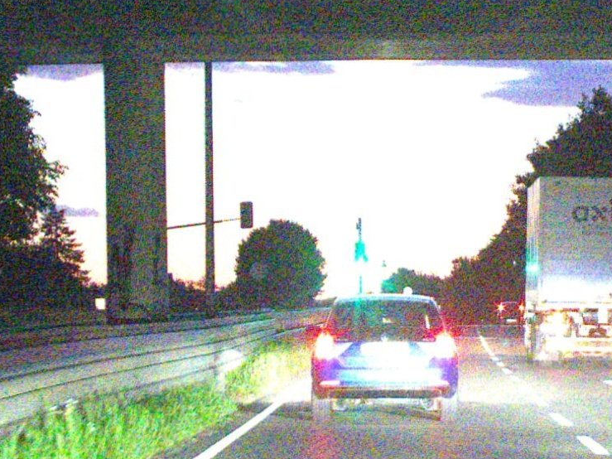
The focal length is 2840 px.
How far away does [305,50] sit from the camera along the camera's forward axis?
40.0 meters

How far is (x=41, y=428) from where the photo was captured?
65.1 feet

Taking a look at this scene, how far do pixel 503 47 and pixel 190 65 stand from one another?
4.49 metres

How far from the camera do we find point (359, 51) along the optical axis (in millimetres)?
40073

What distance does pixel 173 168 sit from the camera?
37472mm

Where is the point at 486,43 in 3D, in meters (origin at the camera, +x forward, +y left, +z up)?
(39.45, -2.50, 2.57)

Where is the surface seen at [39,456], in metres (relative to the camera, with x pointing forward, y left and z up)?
(17.29, 1.62, -1.37)

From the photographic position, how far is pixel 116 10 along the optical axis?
3700cm

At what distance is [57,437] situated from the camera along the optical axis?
18.5m

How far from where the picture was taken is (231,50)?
39.9 m

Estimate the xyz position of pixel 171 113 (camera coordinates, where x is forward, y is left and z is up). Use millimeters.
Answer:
(37438, 1763, 1520)

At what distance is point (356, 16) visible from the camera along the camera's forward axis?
36.8 meters

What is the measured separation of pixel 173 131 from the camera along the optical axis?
37350mm
